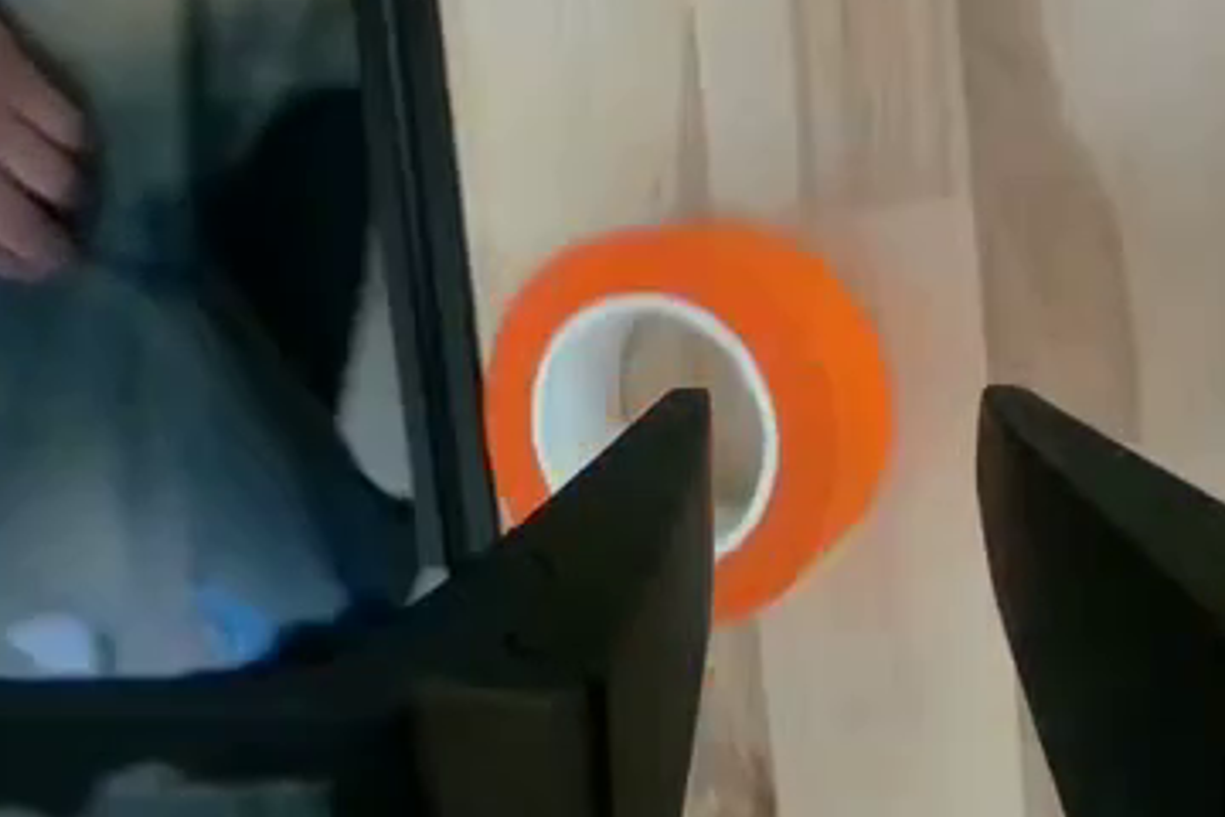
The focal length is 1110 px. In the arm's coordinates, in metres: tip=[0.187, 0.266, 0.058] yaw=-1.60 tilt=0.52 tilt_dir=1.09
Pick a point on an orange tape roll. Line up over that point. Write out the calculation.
Orange tape roll: pixel (831, 396)
Where the gripper would land: (1032, 337)
Offset right in the image ≈ -0.023 m
Offset up in the image ≈ -0.007 m
Image right, in the arm's axes = (cos(yaw), sin(yaw)) = (cos(-1.60), sin(-1.60)) = (-0.029, -1.000)
Image up, in the arm's axes = (-sin(yaw), cos(yaw)) = (1.000, -0.029)
Move = offset right × image right + offset up × image up = -0.023 × (-0.029, -1.000) + (-0.007) × (1.000, -0.029) = (-0.006, 0.023) m
Goal = tip + move = (0.187, 0.266) + (-0.006, 0.023) = (0.181, 0.289) m
Length of the move = √((-0.006)² + 0.023²) = 0.024 m
Lined up already (within 0.02 m)? 0.024 ≥ 0.02, so no
